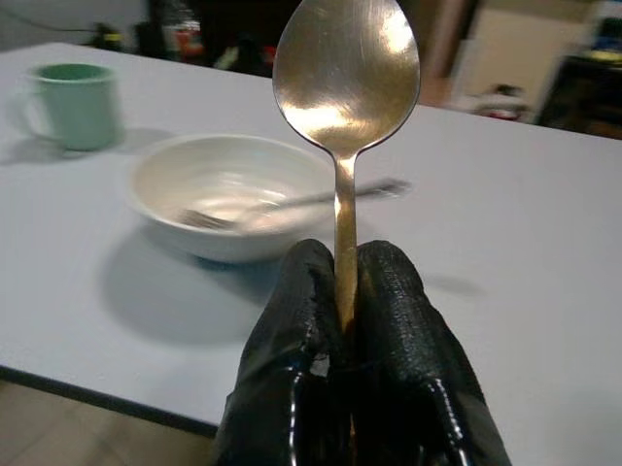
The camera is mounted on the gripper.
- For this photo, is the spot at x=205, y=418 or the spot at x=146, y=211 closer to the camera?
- The spot at x=205, y=418
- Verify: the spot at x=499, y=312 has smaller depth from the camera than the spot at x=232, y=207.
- Yep
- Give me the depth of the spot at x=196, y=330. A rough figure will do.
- 25 cm
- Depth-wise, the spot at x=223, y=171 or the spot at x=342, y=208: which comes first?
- The spot at x=342, y=208
